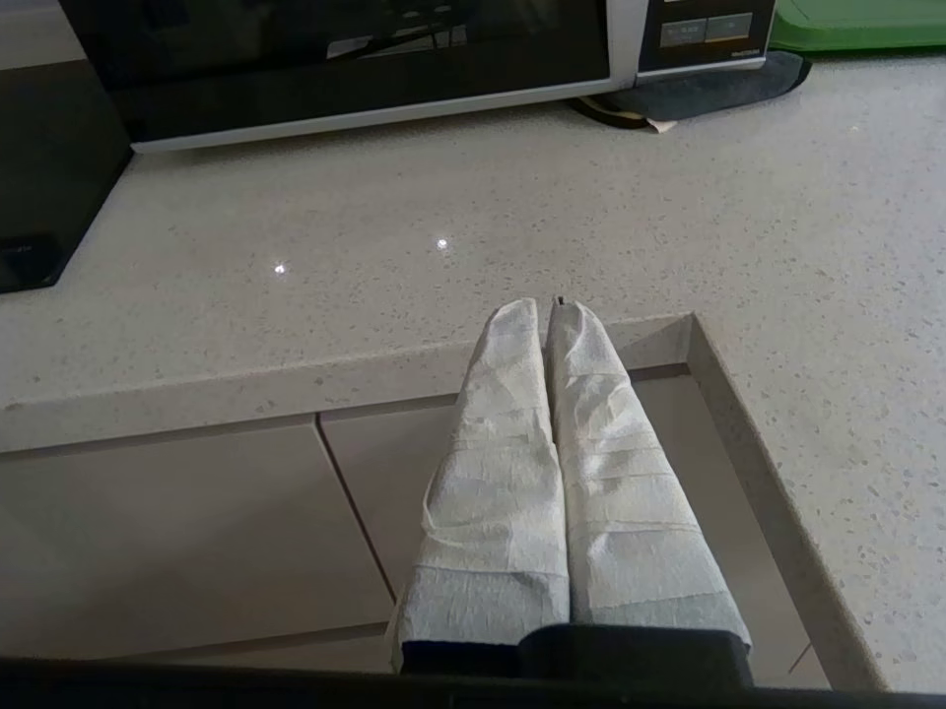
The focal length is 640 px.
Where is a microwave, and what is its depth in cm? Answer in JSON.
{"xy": [223, 70], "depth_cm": 43.9}
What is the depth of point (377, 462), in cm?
37.2
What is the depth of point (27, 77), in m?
0.626
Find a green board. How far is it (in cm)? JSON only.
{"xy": [853, 32], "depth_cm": 51.2}
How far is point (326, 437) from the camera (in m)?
0.351
